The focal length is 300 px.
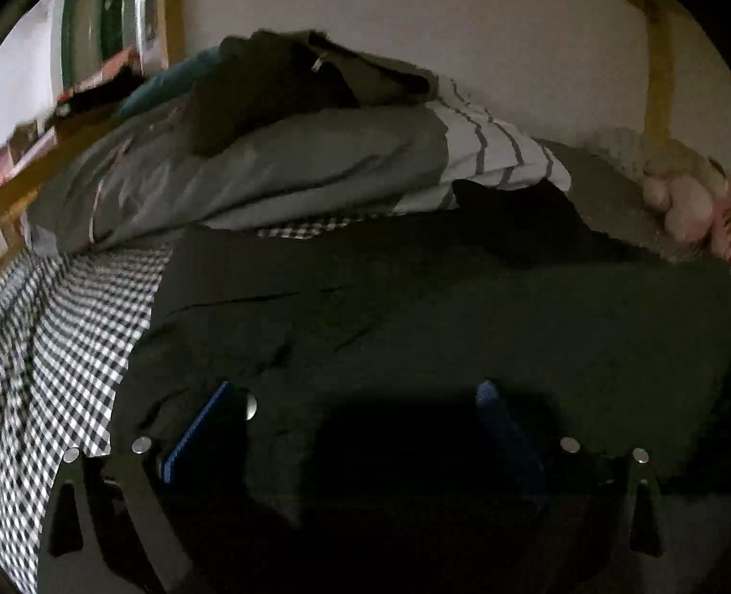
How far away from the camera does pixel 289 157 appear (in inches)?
10.99

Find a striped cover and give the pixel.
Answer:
(275, 166)

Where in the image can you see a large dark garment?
(410, 310)

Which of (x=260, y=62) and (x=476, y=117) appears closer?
(x=260, y=62)

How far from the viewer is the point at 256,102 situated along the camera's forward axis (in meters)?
0.293

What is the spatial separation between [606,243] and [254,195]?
0.356 meters

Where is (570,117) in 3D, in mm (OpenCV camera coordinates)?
(743, -648, 716)

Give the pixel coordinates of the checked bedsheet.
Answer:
[63, 349]

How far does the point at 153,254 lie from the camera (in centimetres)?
26.9

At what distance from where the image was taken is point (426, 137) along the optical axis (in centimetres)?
28.3

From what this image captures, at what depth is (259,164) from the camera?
27.6 centimetres

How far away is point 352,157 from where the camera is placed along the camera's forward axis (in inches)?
10.96

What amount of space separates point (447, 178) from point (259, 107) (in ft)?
0.812

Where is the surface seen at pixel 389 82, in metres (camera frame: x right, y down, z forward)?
(0.042, -0.352, 0.387)

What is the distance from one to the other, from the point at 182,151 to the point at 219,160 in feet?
0.227

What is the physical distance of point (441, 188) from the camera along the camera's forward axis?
10.72 inches

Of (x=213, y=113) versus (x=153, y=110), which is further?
(x=153, y=110)

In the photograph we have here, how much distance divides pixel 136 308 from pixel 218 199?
0.140 m

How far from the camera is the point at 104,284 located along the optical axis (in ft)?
0.777
